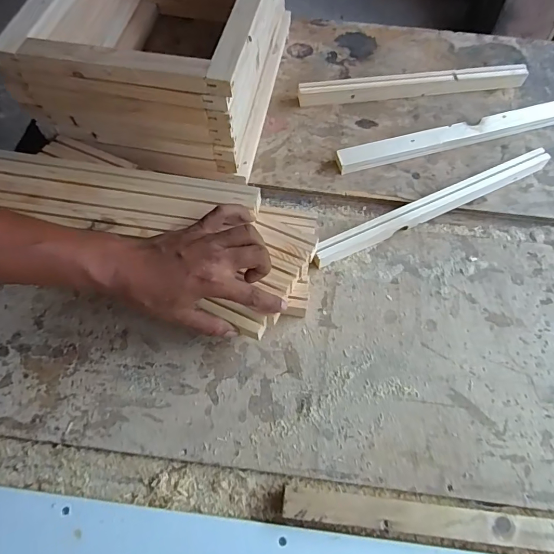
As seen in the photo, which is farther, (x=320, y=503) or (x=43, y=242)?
(x=320, y=503)

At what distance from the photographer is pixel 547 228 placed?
52.9 centimetres

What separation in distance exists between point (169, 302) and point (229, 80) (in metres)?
0.22

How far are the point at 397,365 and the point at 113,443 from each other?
294 millimetres

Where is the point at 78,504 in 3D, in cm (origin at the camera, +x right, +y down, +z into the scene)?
(-17.9, 20.5, 40.9)

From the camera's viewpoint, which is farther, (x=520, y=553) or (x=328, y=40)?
(x=328, y=40)

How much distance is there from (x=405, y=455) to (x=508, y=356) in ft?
0.52

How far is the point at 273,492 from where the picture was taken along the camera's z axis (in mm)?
415

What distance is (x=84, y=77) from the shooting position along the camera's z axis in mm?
430

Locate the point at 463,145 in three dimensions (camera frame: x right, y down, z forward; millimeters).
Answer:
(263, -185, 567)

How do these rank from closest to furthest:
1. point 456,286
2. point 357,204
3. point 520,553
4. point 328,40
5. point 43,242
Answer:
point 43,242 → point 520,553 → point 456,286 → point 357,204 → point 328,40

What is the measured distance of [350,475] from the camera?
0.41m

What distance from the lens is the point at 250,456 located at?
1.376 ft

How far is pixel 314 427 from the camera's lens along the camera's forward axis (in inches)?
16.87

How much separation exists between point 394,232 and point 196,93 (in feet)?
0.90

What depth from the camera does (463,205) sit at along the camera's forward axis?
533mm

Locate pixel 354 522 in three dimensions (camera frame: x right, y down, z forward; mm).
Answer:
(70, 217, 388)

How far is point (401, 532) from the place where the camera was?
39.4 cm

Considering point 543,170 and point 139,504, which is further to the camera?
point 543,170

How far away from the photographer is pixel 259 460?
1.371ft

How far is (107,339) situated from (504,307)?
44.5 cm

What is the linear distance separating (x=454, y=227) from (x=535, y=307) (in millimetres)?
133

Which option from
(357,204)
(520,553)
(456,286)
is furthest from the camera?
(357,204)
